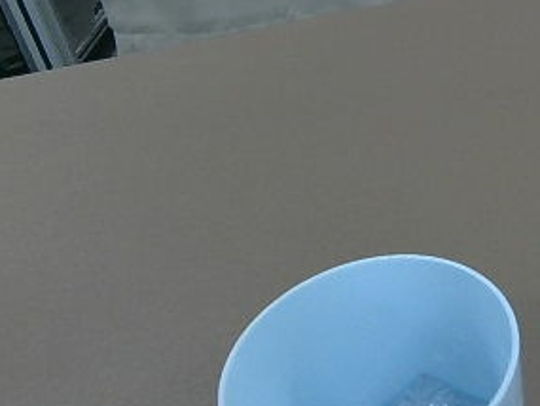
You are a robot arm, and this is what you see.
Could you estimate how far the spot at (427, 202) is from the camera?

40.9 centimeters

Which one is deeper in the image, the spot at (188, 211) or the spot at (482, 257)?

The spot at (188, 211)

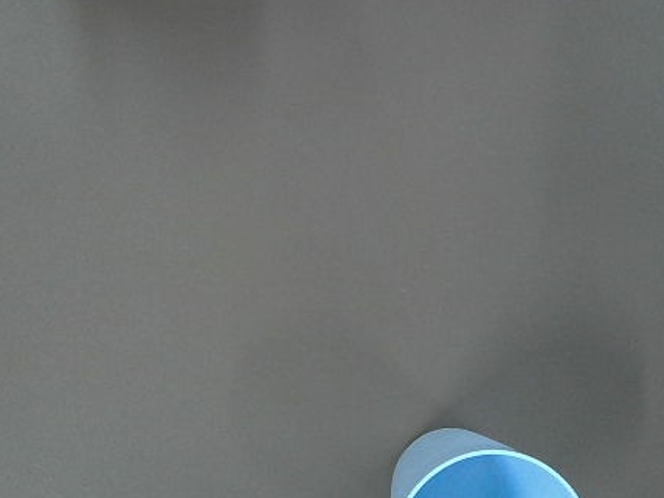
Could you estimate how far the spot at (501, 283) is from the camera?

35.8 centimeters

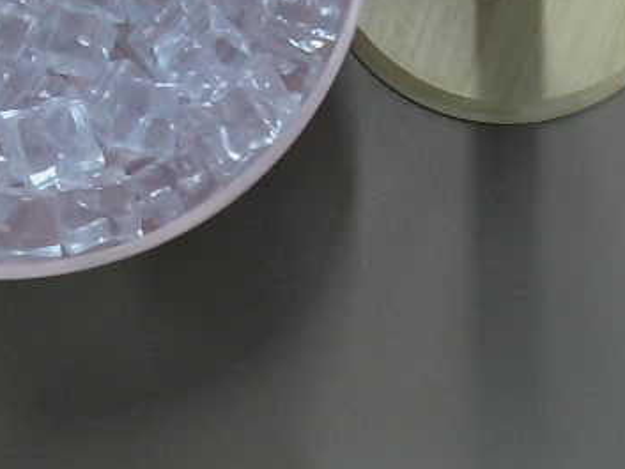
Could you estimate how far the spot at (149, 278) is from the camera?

31.6 centimeters

